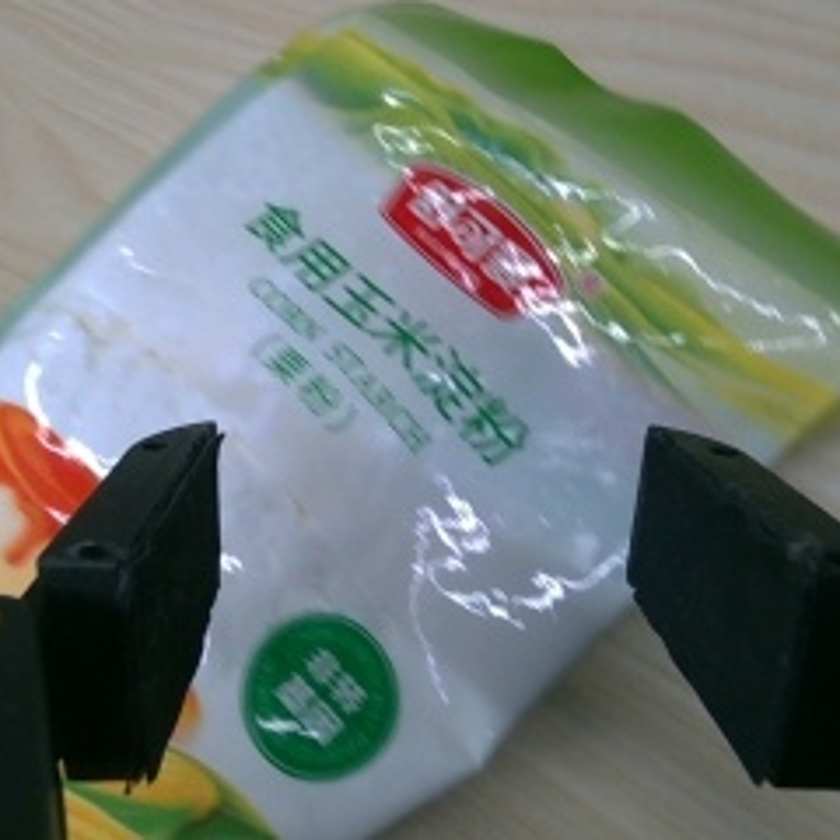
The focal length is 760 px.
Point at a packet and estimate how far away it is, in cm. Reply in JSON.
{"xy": [449, 271], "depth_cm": 14.6}
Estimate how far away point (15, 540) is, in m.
0.13
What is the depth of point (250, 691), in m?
0.13
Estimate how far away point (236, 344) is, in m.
0.14
